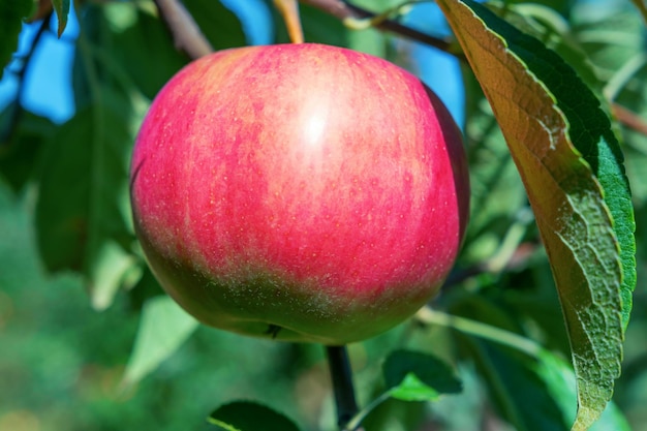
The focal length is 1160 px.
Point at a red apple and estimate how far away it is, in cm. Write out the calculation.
Location: (299, 192)
Endpoints: (134, 171), (466, 214)
Size in the image = √((466 − 134)² + (214 − 171)²) = 335 px
Real size ≈ 7.9 cm
Depth = focal length × real size ÷ size in the image = 1160 × 7.9 ÷ 335 = 27.4 cm
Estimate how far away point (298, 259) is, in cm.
26.9
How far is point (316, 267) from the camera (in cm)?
27.0
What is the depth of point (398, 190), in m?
0.273
